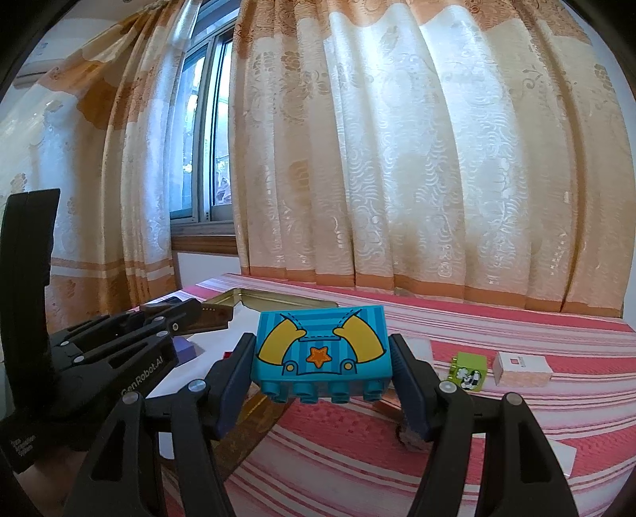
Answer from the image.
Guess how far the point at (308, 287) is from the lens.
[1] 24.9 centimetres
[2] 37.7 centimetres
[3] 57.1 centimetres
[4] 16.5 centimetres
3
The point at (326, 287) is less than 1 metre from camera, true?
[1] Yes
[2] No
1
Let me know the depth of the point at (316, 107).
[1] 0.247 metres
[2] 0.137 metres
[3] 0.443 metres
3
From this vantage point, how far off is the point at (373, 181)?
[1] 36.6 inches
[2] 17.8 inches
2
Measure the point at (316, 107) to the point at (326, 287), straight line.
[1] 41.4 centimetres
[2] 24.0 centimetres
1
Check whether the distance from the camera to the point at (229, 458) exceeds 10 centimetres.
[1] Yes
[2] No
1
